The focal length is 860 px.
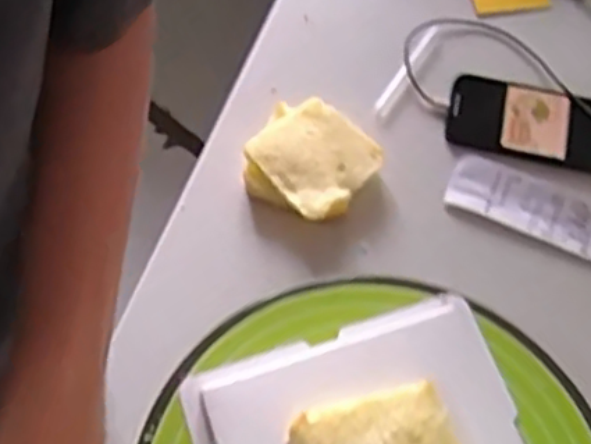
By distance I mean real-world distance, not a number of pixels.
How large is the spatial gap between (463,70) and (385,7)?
9.9cm

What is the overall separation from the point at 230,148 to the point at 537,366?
1.165 ft

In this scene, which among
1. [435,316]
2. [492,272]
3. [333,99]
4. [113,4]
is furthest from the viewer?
[333,99]

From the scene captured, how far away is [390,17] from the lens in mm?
819

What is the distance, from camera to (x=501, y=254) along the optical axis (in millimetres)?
727

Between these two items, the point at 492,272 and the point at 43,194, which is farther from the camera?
the point at 492,272

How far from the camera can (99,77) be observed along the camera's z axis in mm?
397

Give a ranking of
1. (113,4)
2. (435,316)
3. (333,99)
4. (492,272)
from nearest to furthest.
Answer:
(113,4), (435,316), (492,272), (333,99)

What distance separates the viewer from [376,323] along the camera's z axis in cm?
56.1

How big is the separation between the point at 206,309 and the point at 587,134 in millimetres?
375

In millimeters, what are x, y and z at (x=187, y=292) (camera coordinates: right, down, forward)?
(-100, 65, 796)

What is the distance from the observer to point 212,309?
2.593 feet

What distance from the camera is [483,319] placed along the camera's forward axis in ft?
1.869

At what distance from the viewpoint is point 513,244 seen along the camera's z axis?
733 millimetres

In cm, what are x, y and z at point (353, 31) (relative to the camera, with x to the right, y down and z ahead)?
(5.5, -17.9, 81.1)

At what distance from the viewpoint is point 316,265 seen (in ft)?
2.369

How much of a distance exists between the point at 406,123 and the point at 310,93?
0.091m

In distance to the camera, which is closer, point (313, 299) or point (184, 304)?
point (313, 299)

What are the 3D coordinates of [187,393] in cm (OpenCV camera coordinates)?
(-6.8, 10.6, 53.8)

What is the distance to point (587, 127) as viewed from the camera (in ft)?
2.550

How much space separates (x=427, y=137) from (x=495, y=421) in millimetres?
310

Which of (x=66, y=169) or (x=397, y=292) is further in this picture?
(x=397, y=292)

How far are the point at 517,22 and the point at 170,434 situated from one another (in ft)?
1.700
